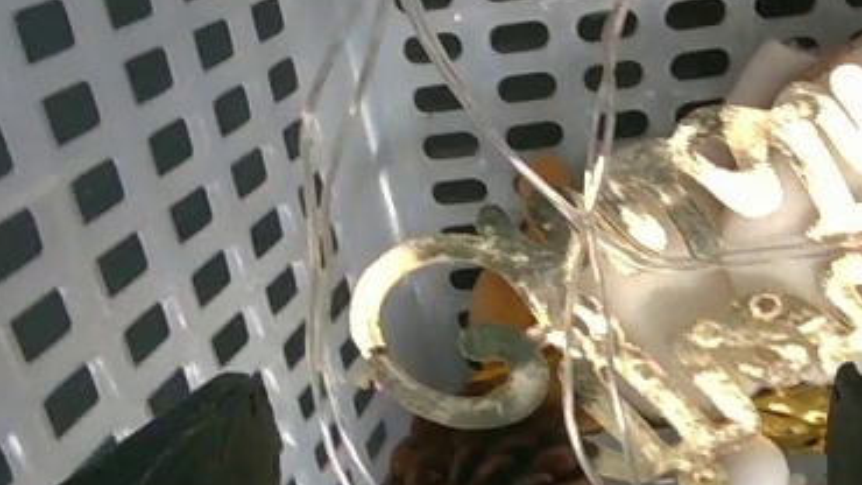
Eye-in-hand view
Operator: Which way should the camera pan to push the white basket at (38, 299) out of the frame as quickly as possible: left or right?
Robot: Right
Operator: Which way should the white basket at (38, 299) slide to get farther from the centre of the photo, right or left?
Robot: Left
